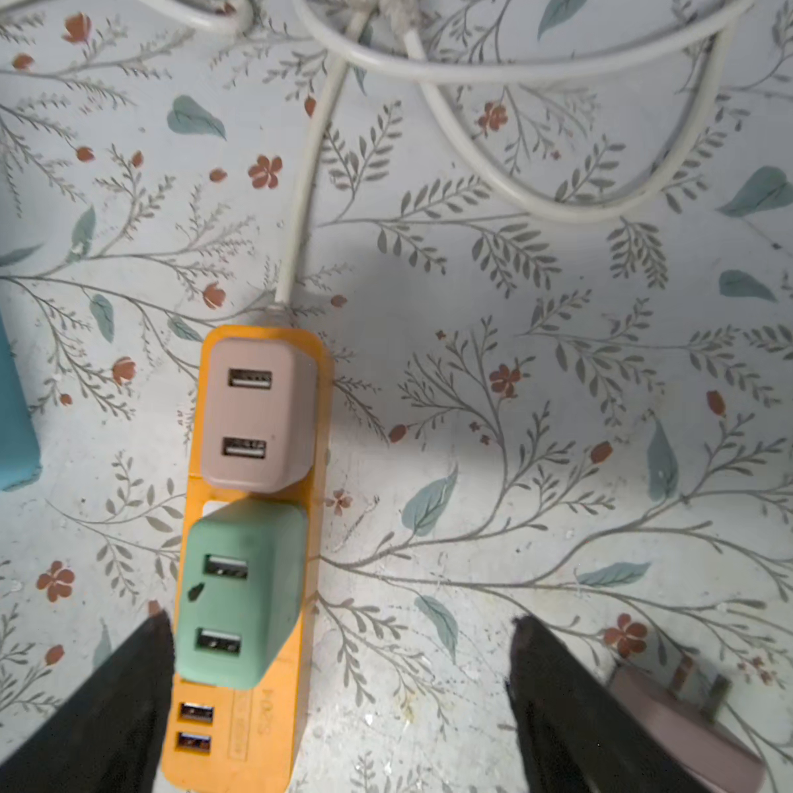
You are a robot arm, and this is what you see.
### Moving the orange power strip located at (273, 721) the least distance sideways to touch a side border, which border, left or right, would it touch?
left

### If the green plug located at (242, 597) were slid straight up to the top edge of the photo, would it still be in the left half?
yes

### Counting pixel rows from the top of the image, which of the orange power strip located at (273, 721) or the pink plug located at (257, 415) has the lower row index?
the pink plug

